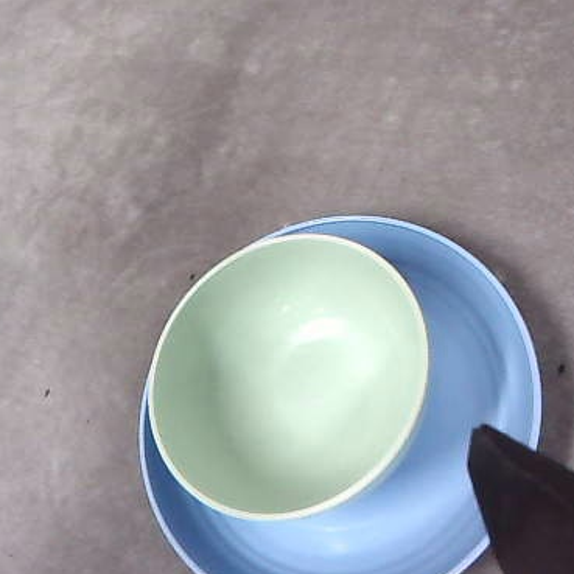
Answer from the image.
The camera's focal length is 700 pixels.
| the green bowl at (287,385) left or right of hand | right |
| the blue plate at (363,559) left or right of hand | right |
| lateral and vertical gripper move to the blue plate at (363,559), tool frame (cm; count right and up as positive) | 7, -16 |
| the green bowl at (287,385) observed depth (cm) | 37 |
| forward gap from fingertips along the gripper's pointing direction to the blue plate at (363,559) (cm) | 14 |
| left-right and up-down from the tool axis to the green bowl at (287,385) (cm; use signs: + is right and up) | 4, -11 |
